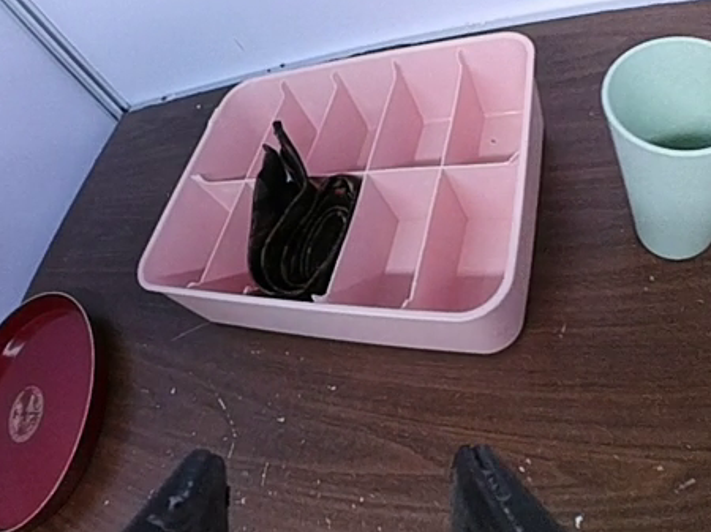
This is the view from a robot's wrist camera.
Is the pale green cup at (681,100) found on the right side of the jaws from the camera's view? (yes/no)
yes
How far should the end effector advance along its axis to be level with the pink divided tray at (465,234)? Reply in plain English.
The forward distance from the fingertips along the approach axis to the pink divided tray at (465,234) is 280 millimeters.
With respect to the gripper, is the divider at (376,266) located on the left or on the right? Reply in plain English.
The side of the gripper that the divider at (376,266) is on is the right.
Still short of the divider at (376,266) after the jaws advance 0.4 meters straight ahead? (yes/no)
no
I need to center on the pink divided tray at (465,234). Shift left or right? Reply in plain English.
Measured against the claw, the pink divided tray at (465,234) lies right.
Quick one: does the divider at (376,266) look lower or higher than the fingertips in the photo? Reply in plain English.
In the photo, the divider at (376,266) appears higher than the fingertips.
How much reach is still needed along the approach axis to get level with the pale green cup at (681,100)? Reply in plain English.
The forward offset of the pale green cup at (681,100) from the gripper's fingertips along the gripper's axis is 203 millimeters.
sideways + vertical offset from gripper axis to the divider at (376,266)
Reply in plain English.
The sideways and vertical offset from the gripper's axis to the divider at (376,266) is 33 millimeters right and 119 millimeters down.
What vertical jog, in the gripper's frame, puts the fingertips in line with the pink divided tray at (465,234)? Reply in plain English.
The up/down offset of the pink divided tray at (465,234) from the tool axis, in the gripper's frame, is 98 millimeters down.
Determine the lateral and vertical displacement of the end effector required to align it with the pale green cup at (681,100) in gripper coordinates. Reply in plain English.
To line the gripper up with the pale green cup at (681,100) in its own frame, it should move 206 millimeters right and 29 millimeters up.
